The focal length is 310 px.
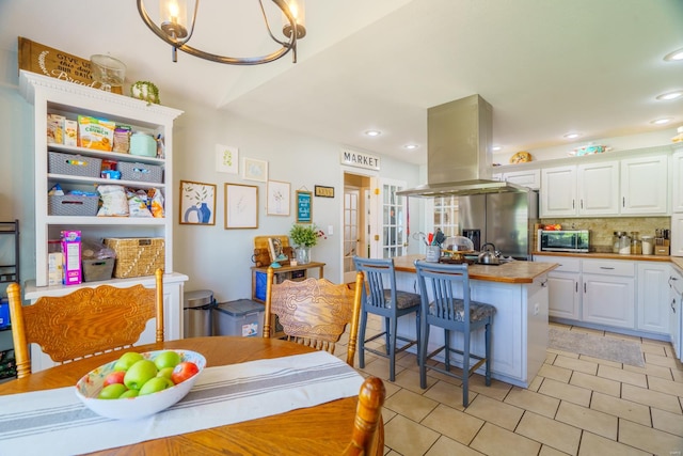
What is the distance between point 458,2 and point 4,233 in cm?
309

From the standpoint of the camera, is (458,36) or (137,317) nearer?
(137,317)

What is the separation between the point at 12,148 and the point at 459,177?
3.51m

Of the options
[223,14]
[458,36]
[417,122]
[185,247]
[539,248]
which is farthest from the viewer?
[539,248]

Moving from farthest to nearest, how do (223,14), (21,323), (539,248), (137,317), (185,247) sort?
1. (539,248)
2. (185,247)
3. (223,14)
4. (137,317)
5. (21,323)

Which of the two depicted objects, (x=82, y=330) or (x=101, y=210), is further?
(x=101, y=210)

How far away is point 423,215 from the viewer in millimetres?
5789

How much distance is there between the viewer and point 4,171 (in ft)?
6.95

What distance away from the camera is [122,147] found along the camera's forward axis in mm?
2314

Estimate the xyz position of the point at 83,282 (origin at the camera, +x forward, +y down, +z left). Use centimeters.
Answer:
(212, 38, 178)

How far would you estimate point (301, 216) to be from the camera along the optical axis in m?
3.90

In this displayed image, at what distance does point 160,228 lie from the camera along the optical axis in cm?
262

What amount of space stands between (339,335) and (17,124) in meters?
2.70

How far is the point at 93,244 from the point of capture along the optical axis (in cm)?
234

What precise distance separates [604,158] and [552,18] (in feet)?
9.52

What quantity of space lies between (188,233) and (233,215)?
1.58 feet

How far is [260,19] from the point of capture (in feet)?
7.95

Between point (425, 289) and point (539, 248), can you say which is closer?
point (425, 289)

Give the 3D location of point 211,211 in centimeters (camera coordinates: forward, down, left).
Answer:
(310, -16, 131)

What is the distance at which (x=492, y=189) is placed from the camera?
3023 mm

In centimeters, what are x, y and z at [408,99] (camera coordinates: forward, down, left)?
(287, -119, -62)

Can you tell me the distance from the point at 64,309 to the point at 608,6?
2964mm

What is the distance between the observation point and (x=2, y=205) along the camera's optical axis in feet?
6.91
